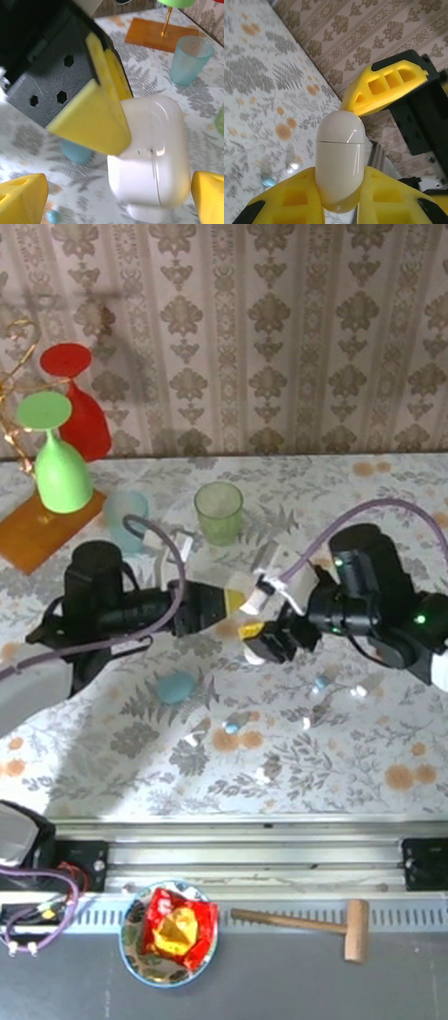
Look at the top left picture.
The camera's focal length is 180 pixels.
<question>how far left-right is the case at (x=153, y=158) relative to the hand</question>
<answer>right: 1.6 centimeters</answer>
